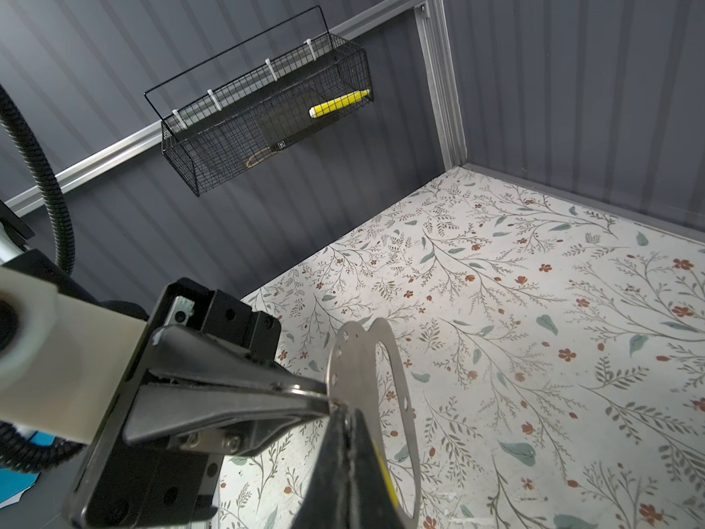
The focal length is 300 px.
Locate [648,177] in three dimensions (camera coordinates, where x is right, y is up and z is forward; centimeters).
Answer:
(45.0, 12.5, 45.6)

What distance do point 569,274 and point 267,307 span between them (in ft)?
1.86

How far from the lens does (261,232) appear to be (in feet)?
2.43

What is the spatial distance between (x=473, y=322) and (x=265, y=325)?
0.35 metres

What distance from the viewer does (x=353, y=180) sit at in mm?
769

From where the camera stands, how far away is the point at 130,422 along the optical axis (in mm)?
118

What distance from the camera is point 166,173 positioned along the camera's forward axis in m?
0.61

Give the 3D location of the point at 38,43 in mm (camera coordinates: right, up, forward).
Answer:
(-512, 338, 466)

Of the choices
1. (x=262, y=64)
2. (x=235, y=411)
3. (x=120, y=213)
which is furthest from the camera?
(x=120, y=213)

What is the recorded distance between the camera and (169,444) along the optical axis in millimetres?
124

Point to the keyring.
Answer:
(346, 353)

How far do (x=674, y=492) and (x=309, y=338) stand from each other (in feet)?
1.50

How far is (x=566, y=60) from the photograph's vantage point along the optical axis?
0.47 meters

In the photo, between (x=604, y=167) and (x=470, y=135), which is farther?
(x=470, y=135)

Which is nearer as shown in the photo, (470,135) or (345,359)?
(345,359)

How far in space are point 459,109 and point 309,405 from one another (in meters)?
0.82

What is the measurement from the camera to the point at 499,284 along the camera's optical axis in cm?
47.1

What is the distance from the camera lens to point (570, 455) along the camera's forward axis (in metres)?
0.30
